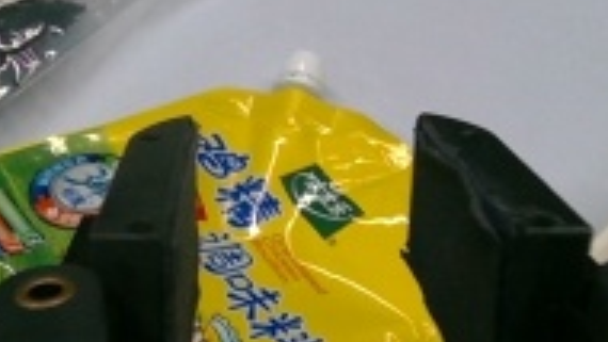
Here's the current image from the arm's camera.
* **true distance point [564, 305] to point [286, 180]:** 20.3 cm.
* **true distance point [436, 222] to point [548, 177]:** 23.4 cm.
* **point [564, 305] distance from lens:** 7.5 cm.
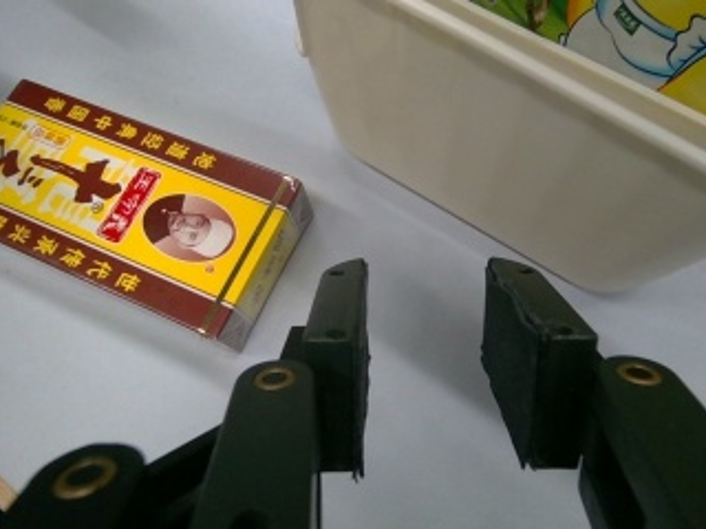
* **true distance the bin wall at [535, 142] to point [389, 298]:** 8.2 cm.
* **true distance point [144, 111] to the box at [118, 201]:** 6.2 cm.
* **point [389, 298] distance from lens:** 17.1 cm.
